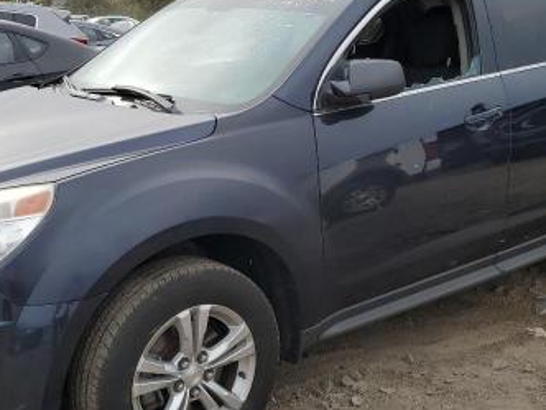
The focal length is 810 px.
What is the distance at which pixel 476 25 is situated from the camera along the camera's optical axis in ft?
12.8

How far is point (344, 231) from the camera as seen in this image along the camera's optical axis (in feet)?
10.7

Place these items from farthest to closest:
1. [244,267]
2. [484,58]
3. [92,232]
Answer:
[484,58]
[244,267]
[92,232]

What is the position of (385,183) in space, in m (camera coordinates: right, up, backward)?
(0.46, 0.09, -3.35)

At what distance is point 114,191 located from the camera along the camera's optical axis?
2674 millimetres

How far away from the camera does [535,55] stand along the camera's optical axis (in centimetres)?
408

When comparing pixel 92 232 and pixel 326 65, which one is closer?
pixel 92 232

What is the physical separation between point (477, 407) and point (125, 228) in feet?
5.82

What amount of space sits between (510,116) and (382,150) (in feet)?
2.83

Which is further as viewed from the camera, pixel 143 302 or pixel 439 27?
pixel 439 27

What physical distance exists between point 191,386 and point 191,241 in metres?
0.53

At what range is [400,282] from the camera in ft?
11.6

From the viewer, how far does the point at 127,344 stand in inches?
105

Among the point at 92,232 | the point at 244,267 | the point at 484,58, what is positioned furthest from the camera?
the point at 484,58

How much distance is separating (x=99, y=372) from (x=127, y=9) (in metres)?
50.8

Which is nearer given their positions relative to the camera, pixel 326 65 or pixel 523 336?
pixel 326 65

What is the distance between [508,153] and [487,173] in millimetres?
175

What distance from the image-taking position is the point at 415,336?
4143 mm

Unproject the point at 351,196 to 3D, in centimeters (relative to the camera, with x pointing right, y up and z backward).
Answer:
(31, 3, -325)

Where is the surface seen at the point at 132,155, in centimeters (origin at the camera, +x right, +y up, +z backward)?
(-48, 17, -278)

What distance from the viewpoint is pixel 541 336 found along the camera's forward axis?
13.7 ft

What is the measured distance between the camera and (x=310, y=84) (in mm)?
3220

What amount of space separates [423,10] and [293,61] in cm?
104
